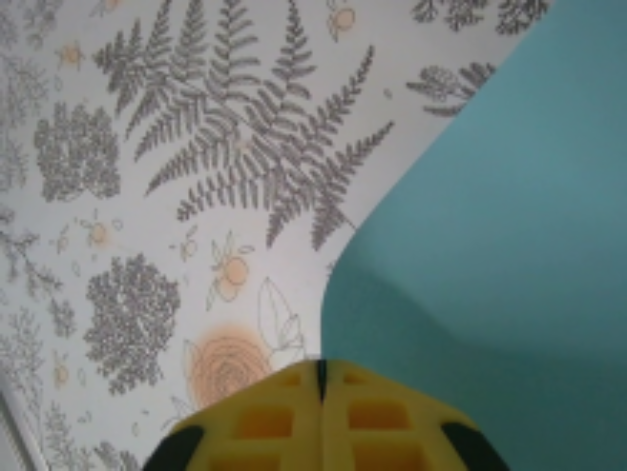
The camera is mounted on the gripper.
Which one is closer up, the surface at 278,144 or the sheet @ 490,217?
the sheet @ 490,217

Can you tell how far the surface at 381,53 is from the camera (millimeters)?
128 mm

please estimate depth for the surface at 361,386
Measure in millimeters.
77 mm

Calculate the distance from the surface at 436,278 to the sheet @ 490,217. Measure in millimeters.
22 mm

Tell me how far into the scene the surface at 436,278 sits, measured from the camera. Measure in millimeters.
108 mm

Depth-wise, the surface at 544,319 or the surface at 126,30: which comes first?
the surface at 544,319

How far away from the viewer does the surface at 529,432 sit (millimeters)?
101 mm

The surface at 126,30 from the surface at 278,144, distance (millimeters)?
107 mm

